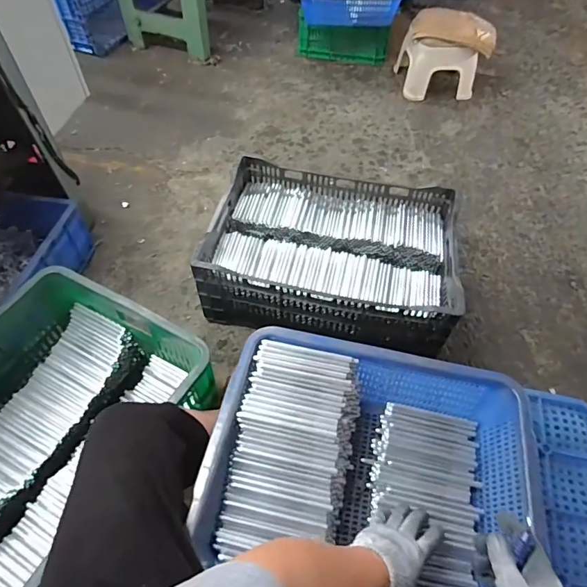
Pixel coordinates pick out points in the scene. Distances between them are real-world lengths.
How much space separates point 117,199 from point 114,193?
0.087 feet

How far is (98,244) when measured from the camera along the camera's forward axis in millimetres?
1287

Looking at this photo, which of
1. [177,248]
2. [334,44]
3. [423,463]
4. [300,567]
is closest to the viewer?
[300,567]

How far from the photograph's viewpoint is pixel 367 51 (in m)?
1.932

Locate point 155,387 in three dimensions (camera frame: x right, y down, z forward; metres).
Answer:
(-0.315, 0.213, 1.000)

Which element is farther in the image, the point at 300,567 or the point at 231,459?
the point at 231,459

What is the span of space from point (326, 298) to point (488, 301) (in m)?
0.536

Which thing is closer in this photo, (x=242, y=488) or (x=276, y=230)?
(x=242, y=488)

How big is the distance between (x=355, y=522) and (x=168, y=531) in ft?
0.983

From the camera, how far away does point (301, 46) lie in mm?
2019

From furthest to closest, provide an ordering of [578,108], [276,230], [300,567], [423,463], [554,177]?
1. [578,108]
2. [554,177]
3. [276,230]
4. [423,463]
5. [300,567]

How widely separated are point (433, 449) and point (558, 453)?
22.6cm

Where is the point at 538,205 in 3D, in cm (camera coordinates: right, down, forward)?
(85.9, -31.2, 144.9)

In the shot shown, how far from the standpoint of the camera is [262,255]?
3.486 ft

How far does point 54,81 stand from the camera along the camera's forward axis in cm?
113.9

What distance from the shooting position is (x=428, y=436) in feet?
2.322

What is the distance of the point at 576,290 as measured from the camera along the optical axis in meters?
1.252

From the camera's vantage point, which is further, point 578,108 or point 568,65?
point 568,65

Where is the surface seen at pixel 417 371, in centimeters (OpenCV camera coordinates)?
(20.6, 12.7, 69.9)

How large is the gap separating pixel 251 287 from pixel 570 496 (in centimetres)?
71.4

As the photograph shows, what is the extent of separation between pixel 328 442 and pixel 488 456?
26.6 centimetres

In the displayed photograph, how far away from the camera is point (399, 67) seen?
75.25 inches

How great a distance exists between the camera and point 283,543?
0.343 meters
